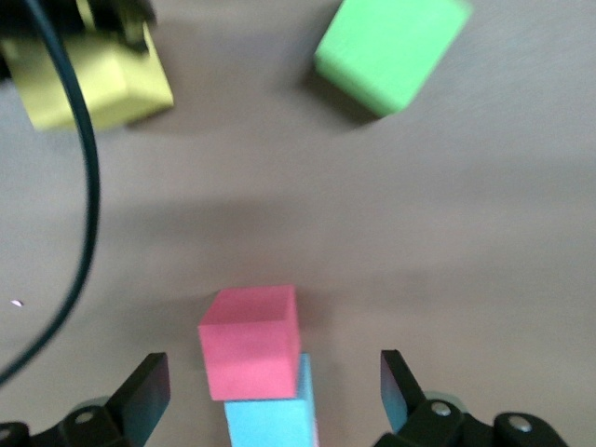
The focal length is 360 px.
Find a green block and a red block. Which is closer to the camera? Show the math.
Green block: pixel (382, 47), depth ≈ 19.1 cm
Red block: pixel (249, 335), depth ≈ 22.0 cm
Depths: 19.1 < 22.0
Answer: green block
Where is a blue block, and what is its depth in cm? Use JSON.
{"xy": [272, 423], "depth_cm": 23.8}
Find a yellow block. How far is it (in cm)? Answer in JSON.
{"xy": [125, 88], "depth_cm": 18.7}
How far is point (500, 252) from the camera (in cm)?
27.6
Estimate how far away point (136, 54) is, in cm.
20.5
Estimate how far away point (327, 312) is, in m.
0.29
